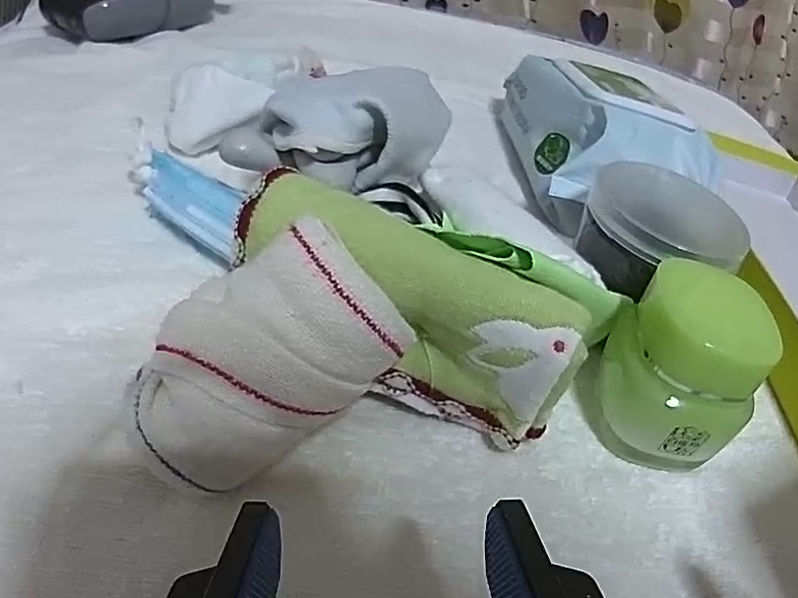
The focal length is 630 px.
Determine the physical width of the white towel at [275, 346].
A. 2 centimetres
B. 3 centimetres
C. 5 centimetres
C.
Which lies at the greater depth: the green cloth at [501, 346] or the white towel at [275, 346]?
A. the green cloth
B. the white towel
A.
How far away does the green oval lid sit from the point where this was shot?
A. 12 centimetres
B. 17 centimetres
B.
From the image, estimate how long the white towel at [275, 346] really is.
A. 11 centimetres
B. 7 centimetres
B.
